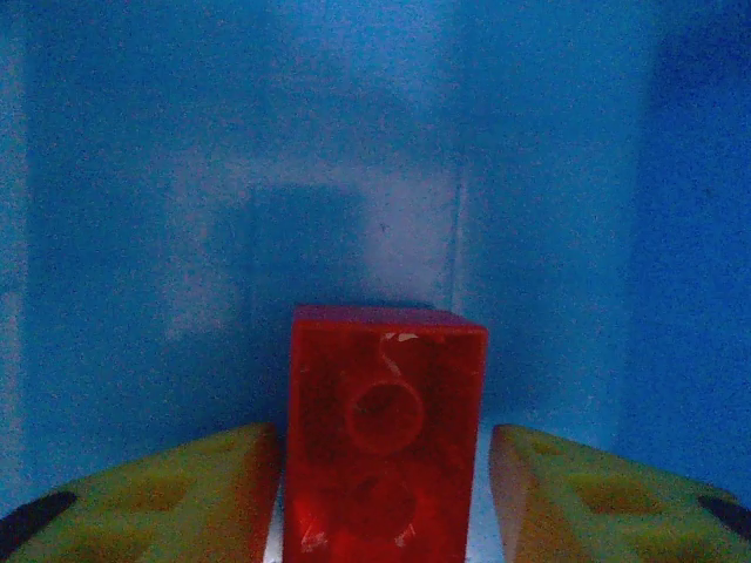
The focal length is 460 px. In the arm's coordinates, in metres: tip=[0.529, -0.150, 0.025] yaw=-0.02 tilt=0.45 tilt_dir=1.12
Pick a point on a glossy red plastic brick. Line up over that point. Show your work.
Glossy red plastic brick: pixel (387, 381)
Where the gripper would land: (381, 448)
Error right in the image: about -0.003 m
Error up in the image: about 0.020 m
Image right, in the arm's axes = (cos(yaw), sin(yaw)) = (cos(-0.02), sin(-0.02)) = (1.000, -0.020)
Image up, in the arm's axes = (-sin(yaw), cos(yaw)) = (0.020, 1.000)
Move = error right * image right + error up * image up = -0.003 * (1.000, -0.020) + 0.020 * (0.020, 1.000) = (-0.003, 0.020) m
Target = tip + move = (0.529, -0.150) + (-0.003, 0.020) = (0.526, -0.130) m
Distance to move = sqrt((-0.003)^2 + 0.020^2) = 0.02022 m
Lined up before the move (within 0.02 m)? 0.02022 >= 0.02, so no
